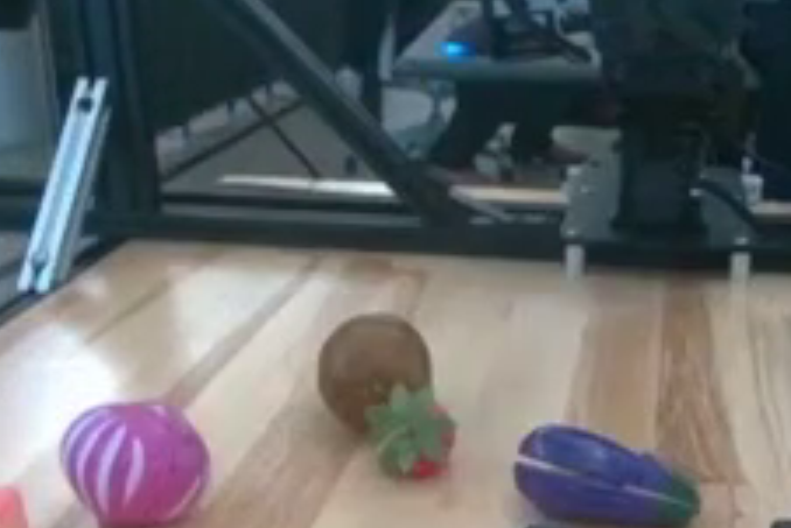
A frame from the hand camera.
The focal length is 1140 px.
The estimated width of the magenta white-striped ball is five centimetres.
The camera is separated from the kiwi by fifty centimetres.
